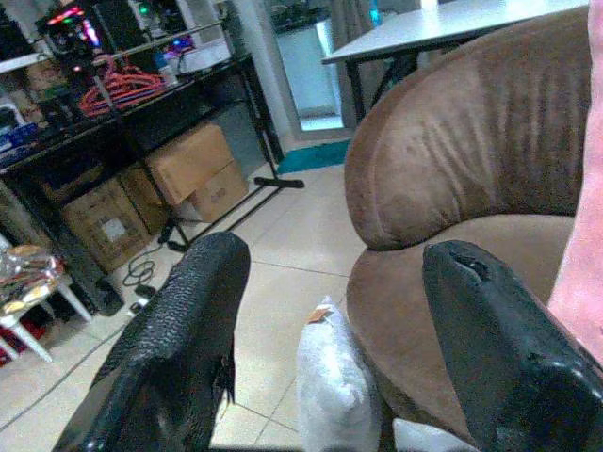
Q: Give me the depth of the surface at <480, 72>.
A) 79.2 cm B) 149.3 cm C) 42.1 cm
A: A
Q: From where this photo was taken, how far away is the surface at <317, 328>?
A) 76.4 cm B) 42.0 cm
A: A
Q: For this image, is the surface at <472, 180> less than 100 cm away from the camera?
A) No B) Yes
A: B
